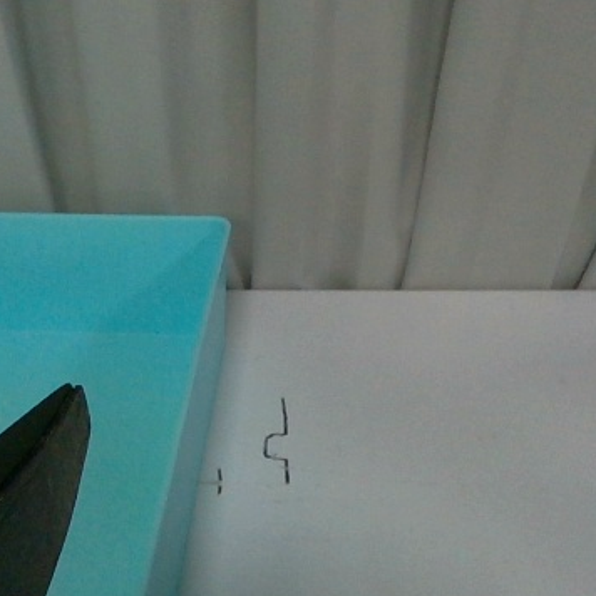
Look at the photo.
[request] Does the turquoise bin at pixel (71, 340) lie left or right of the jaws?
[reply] Left, as far as I can tell.
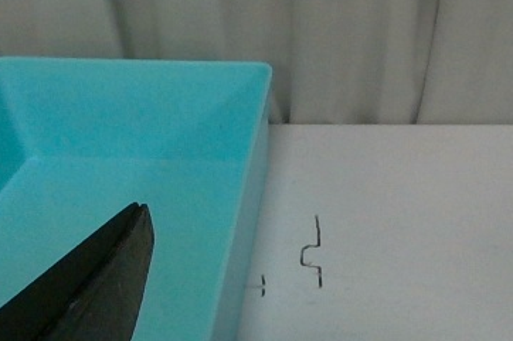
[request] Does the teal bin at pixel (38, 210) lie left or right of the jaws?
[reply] Left, as far as I can tell.
